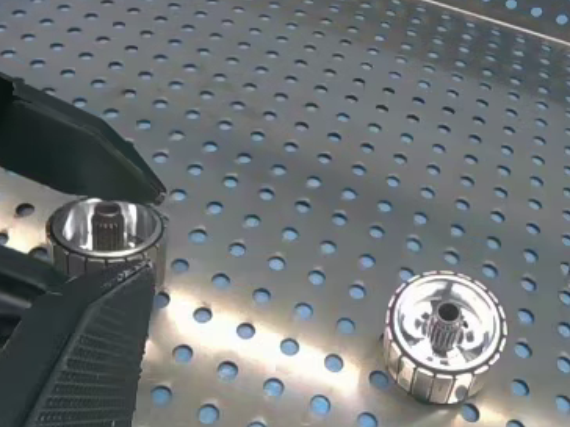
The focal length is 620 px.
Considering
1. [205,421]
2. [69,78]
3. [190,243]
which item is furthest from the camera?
[69,78]

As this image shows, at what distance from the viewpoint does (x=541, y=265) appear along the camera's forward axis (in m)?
0.259

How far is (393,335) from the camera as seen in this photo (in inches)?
8.00

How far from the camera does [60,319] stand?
7.5 centimetres

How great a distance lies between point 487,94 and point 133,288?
28.8cm

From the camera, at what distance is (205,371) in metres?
0.204

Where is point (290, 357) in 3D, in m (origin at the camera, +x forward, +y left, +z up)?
(0.213, -0.002, -0.049)

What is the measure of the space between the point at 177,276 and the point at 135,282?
0.447ft

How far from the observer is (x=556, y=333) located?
0.773 ft

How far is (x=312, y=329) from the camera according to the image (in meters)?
0.221

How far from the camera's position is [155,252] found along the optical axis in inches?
8.18

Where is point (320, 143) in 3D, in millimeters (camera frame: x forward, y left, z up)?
(290, -16, 33)

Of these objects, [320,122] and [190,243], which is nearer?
[190,243]

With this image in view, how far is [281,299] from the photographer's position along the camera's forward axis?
0.748 feet

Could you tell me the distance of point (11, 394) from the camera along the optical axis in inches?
2.51

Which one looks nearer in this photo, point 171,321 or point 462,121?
point 171,321

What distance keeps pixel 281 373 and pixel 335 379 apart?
1.9 centimetres

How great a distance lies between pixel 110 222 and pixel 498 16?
0.291 metres

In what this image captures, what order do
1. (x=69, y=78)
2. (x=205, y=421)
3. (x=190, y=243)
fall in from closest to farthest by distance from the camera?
(x=205, y=421) → (x=190, y=243) → (x=69, y=78)

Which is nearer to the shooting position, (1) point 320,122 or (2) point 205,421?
(2) point 205,421

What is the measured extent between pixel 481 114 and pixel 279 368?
186mm

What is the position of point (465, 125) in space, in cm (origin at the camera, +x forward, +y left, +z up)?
(31.4, -9.2, 4.5)

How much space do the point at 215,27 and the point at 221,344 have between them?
19.3cm
